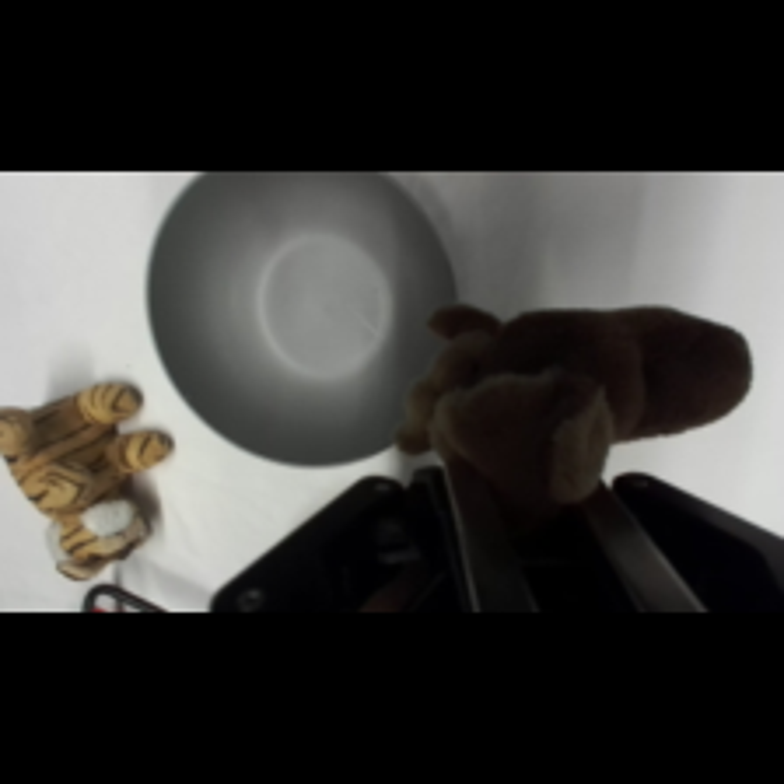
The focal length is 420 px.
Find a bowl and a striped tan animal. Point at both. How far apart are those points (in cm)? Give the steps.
Bowl: at (302, 316), depth ~ 28.8 cm
Striped tan animal: at (78, 470), depth ~ 27.6 cm
Gap across the image ~ 17.7 cm
Depth gap = 28.8 - 27.6 = 1.2 cm
Straight-line distance = sqrt(gap across the image**2 + depth gap**2) = sqrt(17.7**2 + 1.2**2) = 17.7 cm
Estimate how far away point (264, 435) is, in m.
0.263
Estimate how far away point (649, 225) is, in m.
0.254
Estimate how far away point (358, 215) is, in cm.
26.3
